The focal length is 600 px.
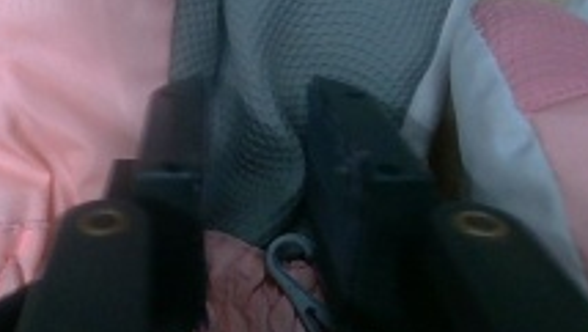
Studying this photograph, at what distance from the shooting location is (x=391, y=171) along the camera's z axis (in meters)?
0.08

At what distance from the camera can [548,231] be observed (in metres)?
0.07

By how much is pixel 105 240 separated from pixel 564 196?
51mm

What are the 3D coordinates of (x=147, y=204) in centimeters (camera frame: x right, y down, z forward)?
(-1.8, 0.5, 7.2)

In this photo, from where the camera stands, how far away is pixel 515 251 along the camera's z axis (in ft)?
0.22

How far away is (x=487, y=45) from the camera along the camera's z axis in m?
0.09

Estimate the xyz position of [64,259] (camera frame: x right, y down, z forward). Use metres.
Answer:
(-0.024, 0.010, 0.062)

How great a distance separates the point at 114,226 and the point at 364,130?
37 millimetres

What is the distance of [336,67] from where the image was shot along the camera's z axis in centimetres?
10.0

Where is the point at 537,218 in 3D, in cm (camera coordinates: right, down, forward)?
(2.7, 0.6, 7.4)

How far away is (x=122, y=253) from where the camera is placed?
0.06 m

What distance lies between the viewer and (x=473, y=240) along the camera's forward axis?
6.9cm

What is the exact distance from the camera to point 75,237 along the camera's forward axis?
0.07m

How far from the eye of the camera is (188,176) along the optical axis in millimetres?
71
